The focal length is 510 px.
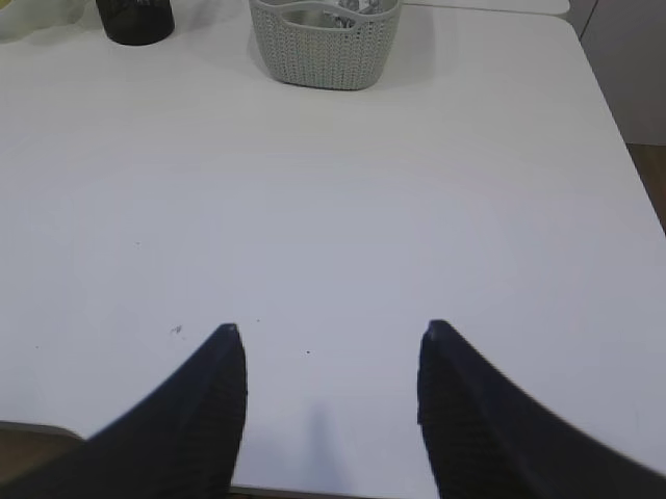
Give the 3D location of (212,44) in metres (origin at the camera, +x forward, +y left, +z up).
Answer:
(0.596, 0.142, 0.215)

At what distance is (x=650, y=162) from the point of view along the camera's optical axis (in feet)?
4.898

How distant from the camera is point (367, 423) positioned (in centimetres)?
33.1

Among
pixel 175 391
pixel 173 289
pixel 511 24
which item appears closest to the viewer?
pixel 175 391

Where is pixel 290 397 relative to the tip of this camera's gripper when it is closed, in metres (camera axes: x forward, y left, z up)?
(0.219, 0.028, -0.086)

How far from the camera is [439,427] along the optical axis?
101 mm

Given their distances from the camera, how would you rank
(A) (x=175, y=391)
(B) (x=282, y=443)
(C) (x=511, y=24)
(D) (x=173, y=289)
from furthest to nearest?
(C) (x=511, y=24) > (D) (x=173, y=289) > (B) (x=282, y=443) > (A) (x=175, y=391)

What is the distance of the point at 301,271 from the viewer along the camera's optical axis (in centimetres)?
40.2

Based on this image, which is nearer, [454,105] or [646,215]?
[646,215]

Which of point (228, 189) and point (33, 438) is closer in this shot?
point (33, 438)

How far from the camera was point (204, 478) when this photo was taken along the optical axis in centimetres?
8.3

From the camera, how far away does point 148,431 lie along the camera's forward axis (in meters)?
0.074

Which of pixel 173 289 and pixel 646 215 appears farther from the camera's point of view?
pixel 646 215

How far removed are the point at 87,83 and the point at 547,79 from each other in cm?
50.2

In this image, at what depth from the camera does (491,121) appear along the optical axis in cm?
53.0

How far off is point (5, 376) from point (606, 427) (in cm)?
39.6

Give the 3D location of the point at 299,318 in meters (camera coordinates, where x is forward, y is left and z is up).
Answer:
(0.376, 0.026, -0.066)

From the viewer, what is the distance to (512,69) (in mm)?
591

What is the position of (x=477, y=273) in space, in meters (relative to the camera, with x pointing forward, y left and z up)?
(0.408, -0.113, -0.036)

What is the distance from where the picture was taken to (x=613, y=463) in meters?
0.066

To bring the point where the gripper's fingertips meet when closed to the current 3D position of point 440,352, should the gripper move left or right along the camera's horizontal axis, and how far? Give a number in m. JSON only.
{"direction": "right", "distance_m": 0.022}

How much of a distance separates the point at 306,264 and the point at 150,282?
0.392 feet

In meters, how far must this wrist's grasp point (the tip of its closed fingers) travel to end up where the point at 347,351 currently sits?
0.248

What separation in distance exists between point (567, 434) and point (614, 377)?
335mm

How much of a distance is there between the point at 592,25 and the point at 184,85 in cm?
114.1

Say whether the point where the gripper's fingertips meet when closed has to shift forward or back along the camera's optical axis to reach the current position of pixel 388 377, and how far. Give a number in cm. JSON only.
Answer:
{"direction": "forward", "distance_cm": 22.9}

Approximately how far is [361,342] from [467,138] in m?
0.252
